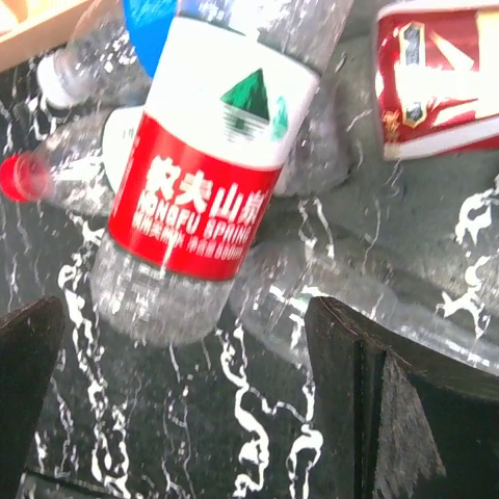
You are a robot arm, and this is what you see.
Q1. how far do I still have to push forward to be even with the red-and-white label at pixel (233,90)
Give it in cm.
A1. Looks like 6.0 centimeters.

Q2. Left or right: where is the red-and-white label at pixel (233,90) relative to the jaws?
A2. The answer is right.

